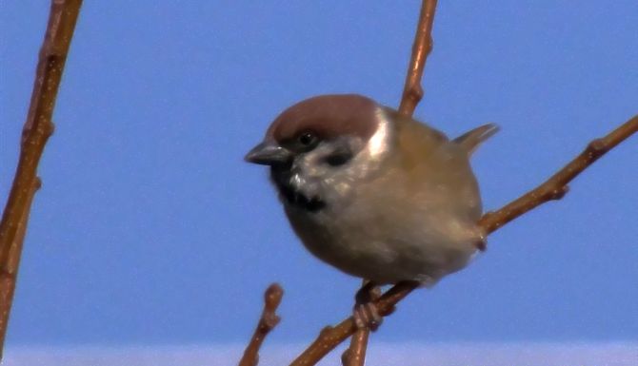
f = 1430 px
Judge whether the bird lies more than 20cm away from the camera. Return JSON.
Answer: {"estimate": true}
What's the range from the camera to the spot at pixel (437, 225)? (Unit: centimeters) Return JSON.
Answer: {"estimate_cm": 37.1}
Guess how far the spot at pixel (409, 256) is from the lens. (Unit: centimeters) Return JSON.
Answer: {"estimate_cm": 36.8}
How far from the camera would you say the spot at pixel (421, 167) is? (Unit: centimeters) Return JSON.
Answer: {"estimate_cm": 38.0}
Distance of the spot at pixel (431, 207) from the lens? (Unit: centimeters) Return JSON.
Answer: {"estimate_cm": 37.2}
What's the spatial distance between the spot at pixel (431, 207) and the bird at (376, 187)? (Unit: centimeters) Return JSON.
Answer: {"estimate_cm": 1.6}
